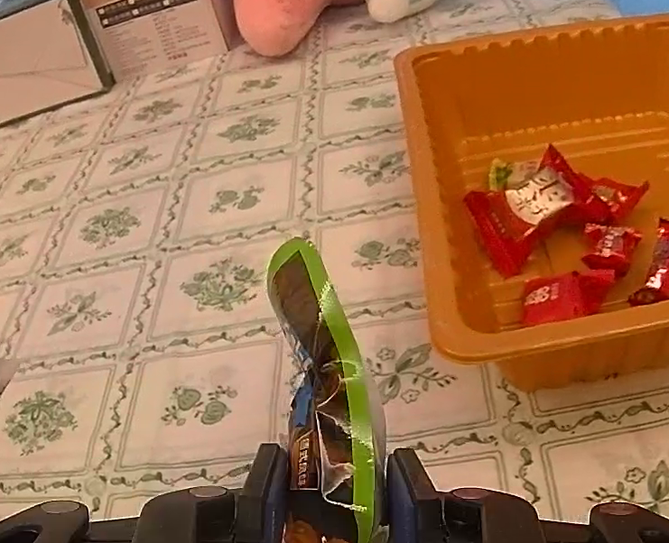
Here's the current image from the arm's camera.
[request] What's the camera's distance to pixel (165, 103)?
[reply] 24.2 inches
[request] What's the camera's distance to the crumpled green-edged packet @ (334, 400)?
[reply] 5.4 inches
[request] What's the camera's distance to pixel (116, 24)?
[reply] 25.8 inches
[request] What's the camera's distance to pixel (636, 182)?
[reply] 15.0 inches
[request] What's the camera's distance to pixel (586, 504)?
[reply] 9.6 inches
[request] What's the camera's distance to pixel (253, 343)?
[reply] 14.0 inches
[request] depth from camera for pixel (562, 70)
[reply] 16.7 inches
